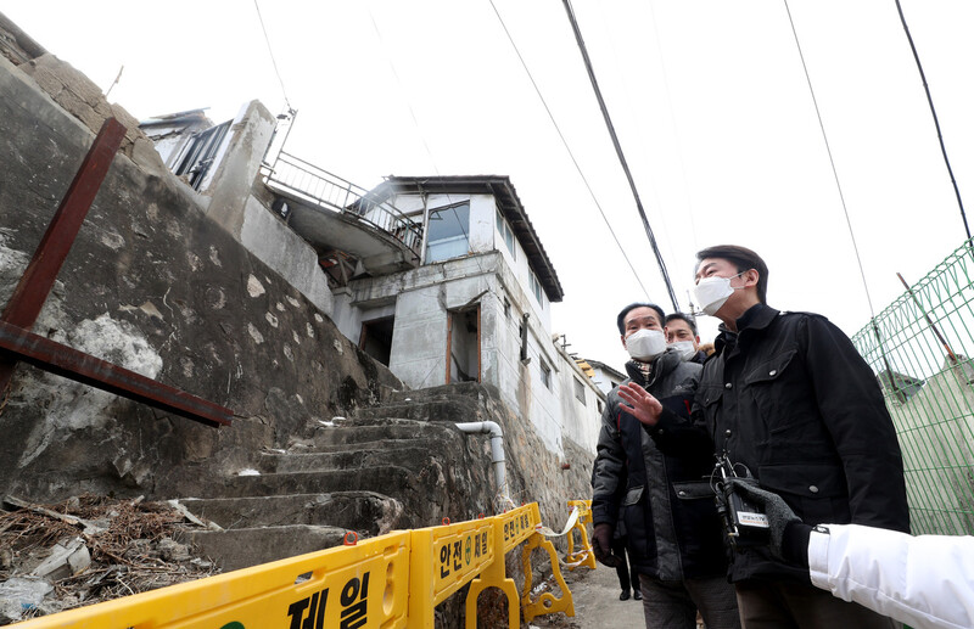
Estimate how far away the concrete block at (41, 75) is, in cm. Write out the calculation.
Edge pixels: (27, 62), (58, 94)
Physical size ≈ 31.9 cm
Size in pixels = √((58 − 27)² + (94 − 62)²) = 45 px
Focal length ≈ 420 px
Depth = focal length × physical size / size in pixels = 420 × 31.9 / 45 = 297.7 cm
